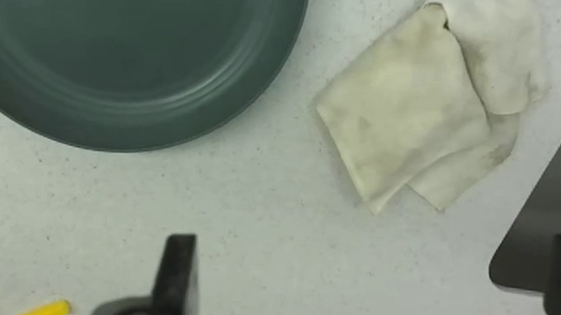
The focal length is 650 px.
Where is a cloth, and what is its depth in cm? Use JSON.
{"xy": [420, 107], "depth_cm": 50.0}
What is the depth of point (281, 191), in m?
0.574
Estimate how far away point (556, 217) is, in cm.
64.0
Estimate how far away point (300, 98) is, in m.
0.526
